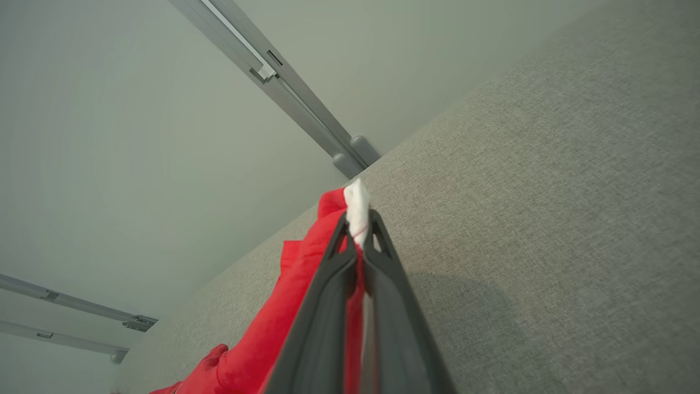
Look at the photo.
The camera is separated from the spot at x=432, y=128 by 12.0 inches.
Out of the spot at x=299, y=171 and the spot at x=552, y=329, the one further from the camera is the spot at x=299, y=171.
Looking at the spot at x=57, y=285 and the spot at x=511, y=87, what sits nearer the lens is the spot at x=511, y=87.
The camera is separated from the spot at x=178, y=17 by 16.7 inches.
